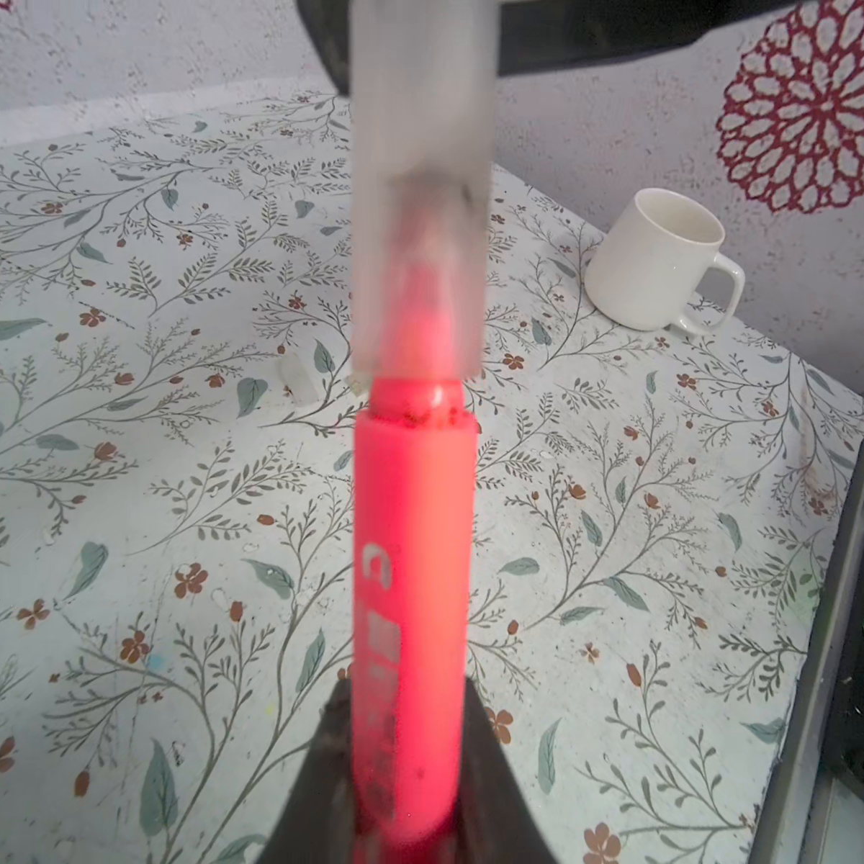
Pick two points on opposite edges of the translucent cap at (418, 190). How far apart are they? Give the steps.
Actual span ≈ 1.4 cm
Edges: (353, 190), (489, 190)
Span in pixels = 489 - 353 = 136 px
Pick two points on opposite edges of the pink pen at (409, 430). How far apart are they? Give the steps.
Actual span ≈ 1.4 cm
Edges: (355, 430), (479, 430)
Span in pixels = 479 - 355 = 124 px
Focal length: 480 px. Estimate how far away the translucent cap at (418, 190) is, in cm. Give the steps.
Depth = focal length × actual span / span in pixels = 480 × 1.4 / 136 = 4.9 cm
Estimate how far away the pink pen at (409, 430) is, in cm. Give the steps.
Depth = focal length × actual span / span in pixels = 480 × 1.4 / 124 = 5.4 cm
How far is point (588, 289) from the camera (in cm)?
46.9
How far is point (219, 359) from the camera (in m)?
0.341
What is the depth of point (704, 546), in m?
0.330
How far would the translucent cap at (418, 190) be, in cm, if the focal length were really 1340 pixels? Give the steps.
Depth = focal length × actual span / span in pixels = 1340 × 1.4 / 136 = 13.8 cm
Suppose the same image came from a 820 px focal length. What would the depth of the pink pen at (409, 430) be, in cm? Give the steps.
Depth = focal length × actual span / span in pixels = 820 × 1.4 / 124 = 9.3 cm
